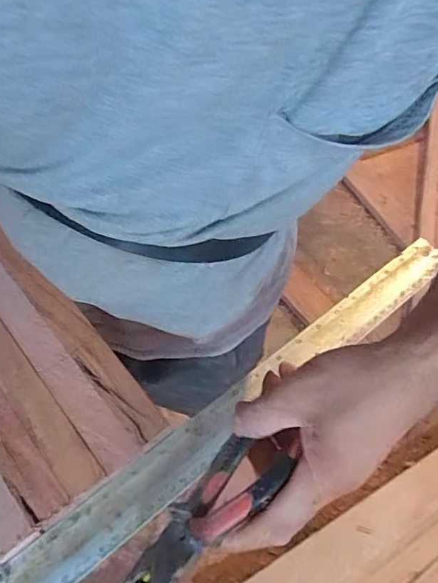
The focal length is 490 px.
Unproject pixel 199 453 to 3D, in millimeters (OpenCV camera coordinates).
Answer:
(-15, 126, 389)

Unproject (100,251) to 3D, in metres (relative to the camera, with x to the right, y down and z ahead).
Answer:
(-0.092, -0.031, 0.385)

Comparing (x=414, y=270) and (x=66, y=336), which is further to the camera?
(x=414, y=270)

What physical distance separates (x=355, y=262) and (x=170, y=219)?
4.522ft

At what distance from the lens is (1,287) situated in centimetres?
44.2

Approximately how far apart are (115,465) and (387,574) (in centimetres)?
91.5

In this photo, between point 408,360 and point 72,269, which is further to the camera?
point 72,269

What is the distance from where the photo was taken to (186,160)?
0.28m

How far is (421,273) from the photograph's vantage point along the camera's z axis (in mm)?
500

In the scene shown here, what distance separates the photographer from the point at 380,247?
1.64 metres

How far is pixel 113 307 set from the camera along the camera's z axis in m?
0.43

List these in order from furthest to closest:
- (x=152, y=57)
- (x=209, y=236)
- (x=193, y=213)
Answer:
(x=209, y=236) > (x=193, y=213) > (x=152, y=57)

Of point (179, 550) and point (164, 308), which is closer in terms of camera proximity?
point (179, 550)

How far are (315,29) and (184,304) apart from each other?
0.26 m

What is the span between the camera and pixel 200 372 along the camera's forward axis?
0.64 meters

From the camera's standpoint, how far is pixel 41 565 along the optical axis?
342 millimetres

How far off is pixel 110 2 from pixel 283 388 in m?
0.22

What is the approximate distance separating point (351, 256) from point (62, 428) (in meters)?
1.39

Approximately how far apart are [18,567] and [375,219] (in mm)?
1558

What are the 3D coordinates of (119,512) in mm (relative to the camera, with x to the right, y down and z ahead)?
(-72, 160, 364)

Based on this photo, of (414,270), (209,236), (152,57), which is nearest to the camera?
(152,57)

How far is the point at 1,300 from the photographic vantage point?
1.422 ft

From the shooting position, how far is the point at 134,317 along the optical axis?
44.7 cm
